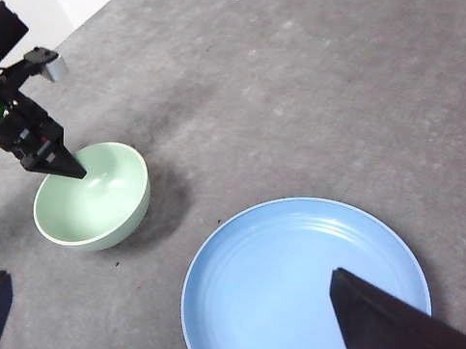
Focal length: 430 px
end-effector offset to the plate at (260, 329) (centimeters): right 8, then down 19, then forward 20
